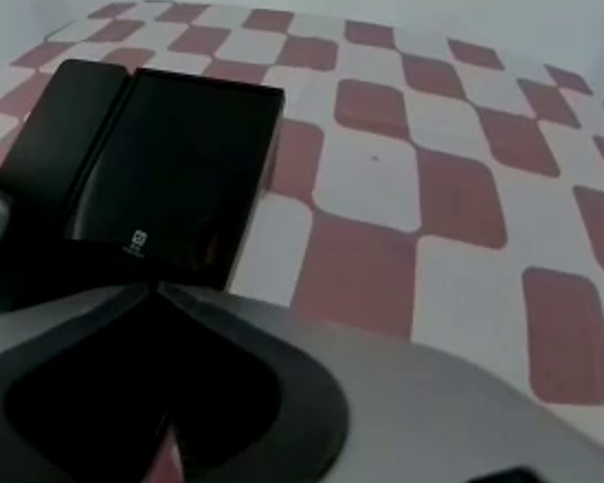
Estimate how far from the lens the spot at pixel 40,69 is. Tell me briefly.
Roughly 10.7 inches.
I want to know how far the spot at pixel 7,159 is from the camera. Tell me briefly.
About 4.3 inches.
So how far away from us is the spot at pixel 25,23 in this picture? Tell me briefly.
Close to 33.8 inches.
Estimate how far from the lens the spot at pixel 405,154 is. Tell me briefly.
Depth: 10.8 inches.
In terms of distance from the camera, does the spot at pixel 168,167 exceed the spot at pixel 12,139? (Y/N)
N.
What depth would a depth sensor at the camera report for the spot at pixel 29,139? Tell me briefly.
That's 4.4 inches.
